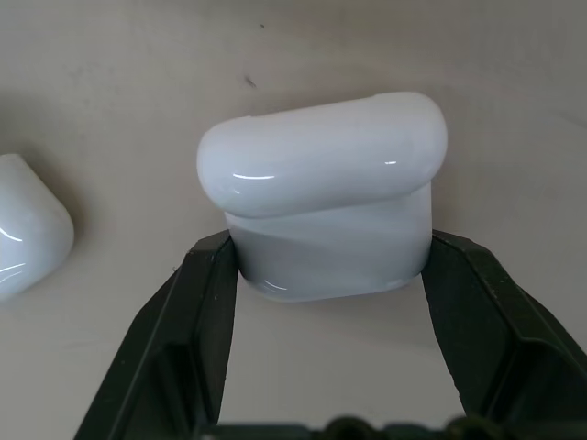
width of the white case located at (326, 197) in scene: 4.7 centimeters
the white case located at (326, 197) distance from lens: 7.4 centimeters
